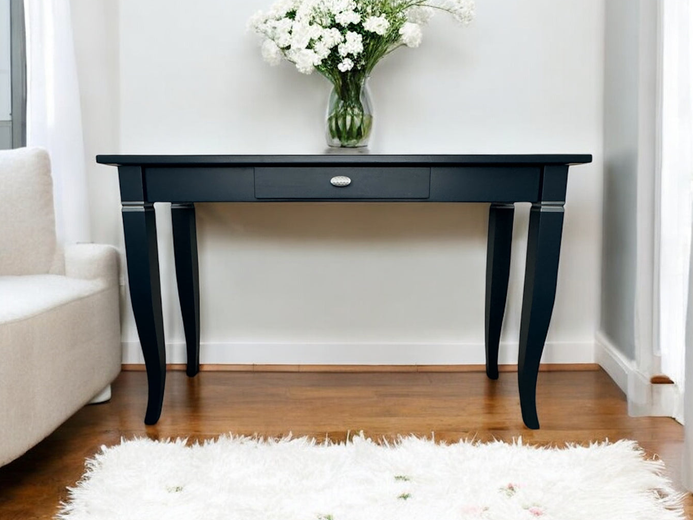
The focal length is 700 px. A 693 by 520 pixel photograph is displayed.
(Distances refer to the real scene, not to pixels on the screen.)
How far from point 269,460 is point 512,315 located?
1238 millimetres

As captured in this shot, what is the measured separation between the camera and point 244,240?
2498mm

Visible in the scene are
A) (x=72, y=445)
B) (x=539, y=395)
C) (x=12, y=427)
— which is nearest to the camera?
(x=12, y=427)

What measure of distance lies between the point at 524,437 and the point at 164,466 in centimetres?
90

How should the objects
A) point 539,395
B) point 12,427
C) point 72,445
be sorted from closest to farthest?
point 12,427
point 72,445
point 539,395

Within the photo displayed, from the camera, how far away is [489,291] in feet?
7.72

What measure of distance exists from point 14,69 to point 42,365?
54.6 inches

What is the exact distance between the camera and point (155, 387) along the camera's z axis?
1921mm

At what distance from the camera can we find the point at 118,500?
135 cm

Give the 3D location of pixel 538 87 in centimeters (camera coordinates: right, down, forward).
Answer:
(67, -60, 244)

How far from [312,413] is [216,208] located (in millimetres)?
887

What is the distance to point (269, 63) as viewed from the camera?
2252 mm

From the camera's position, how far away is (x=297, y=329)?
251 cm

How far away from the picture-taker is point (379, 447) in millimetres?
1651

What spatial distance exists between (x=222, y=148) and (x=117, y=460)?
123 centimetres

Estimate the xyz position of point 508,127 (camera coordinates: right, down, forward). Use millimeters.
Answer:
(569, -464, 2447)

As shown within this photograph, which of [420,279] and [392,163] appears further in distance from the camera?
[420,279]

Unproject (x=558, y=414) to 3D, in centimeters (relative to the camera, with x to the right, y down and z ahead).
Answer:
(60, 44, 198)

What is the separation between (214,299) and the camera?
2507mm

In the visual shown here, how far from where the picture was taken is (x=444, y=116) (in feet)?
8.02

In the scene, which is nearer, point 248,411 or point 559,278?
point 248,411

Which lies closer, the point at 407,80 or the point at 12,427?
the point at 12,427

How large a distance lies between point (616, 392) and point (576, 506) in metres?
0.97
